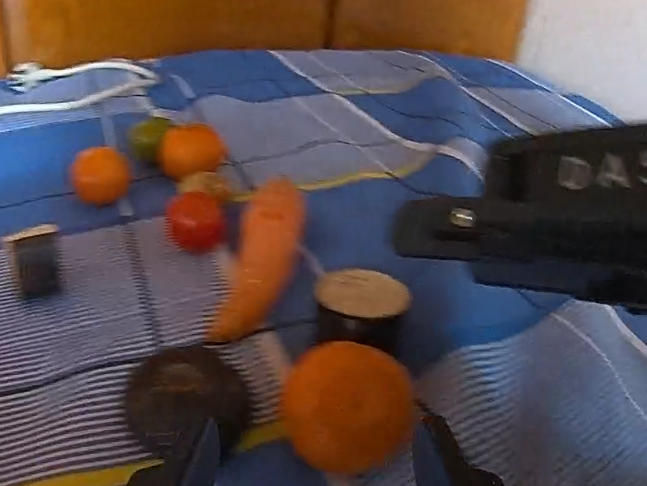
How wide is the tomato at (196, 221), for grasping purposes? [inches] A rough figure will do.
1 inch, roughly.

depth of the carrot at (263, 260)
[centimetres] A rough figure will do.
Close to 21 centimetres.

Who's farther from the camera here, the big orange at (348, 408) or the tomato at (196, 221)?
I'd go with the tomato.

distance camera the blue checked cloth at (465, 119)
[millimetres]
That's 374 millimetres.

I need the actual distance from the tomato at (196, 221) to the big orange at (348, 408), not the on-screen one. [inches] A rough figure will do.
That's roughly 5 inches.

